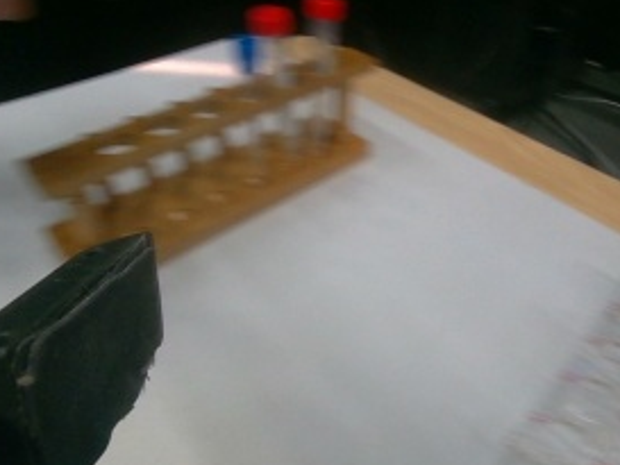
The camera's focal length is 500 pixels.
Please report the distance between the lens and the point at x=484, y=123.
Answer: 498 millimetres
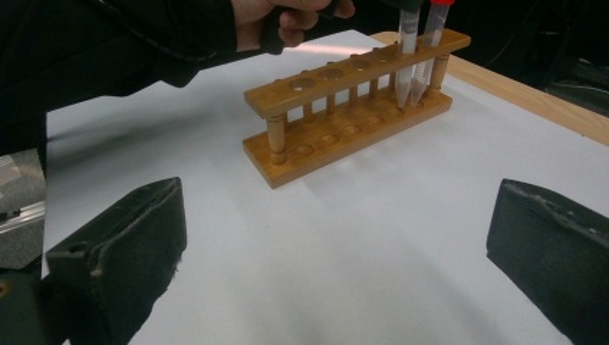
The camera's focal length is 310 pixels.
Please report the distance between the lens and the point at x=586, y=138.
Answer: 322 millimetres
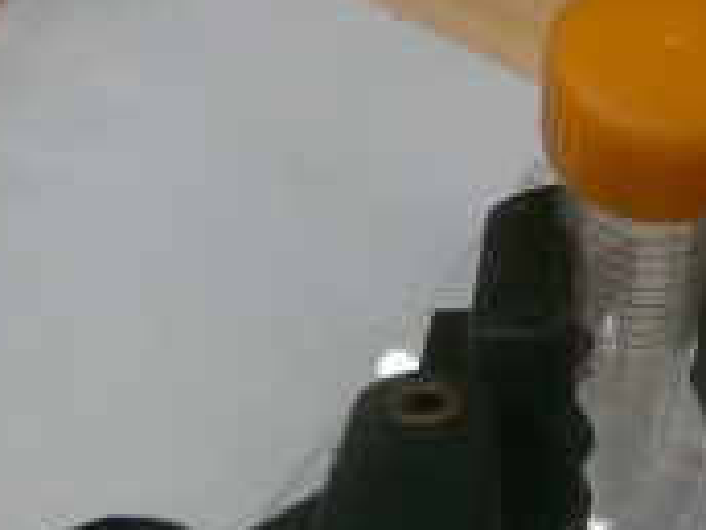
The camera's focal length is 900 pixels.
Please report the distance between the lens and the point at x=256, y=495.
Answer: 216 millimetres
